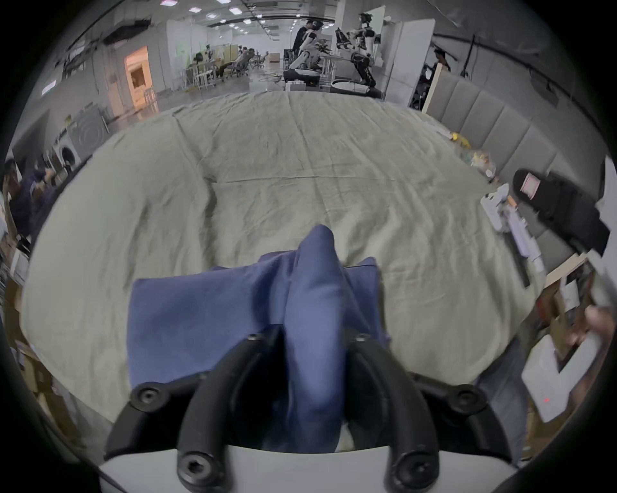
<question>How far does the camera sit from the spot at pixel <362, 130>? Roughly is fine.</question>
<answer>around 44 cm</answer>
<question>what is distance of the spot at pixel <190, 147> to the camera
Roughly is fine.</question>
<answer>around 33 cm</answer>
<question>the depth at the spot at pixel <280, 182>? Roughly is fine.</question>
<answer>around 28 cm</answer>
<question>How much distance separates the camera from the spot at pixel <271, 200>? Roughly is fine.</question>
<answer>around 25 cm</answer>
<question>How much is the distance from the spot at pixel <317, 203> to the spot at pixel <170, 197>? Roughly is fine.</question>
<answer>around 24 cm</answer>
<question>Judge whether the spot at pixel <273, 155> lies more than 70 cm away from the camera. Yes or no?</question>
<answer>no</answer>
